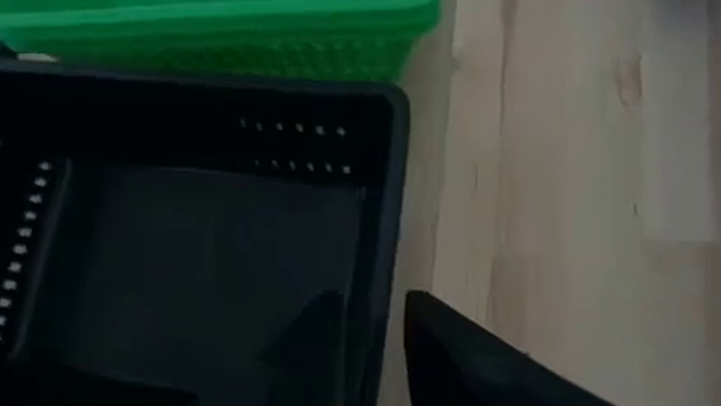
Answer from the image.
Input: Looking at the gripper, is the green basket located at column 247, row 25 off to its left or its right? Reply in plain English.
Output: left
Input: Under 2 inches from my fingertips to the black basket located at column 147, row 213?
Output: no
Input: Up or down in the image to point at the green basket located at column 247, row 25? Reply in plain English.
Output: In the picture, up.
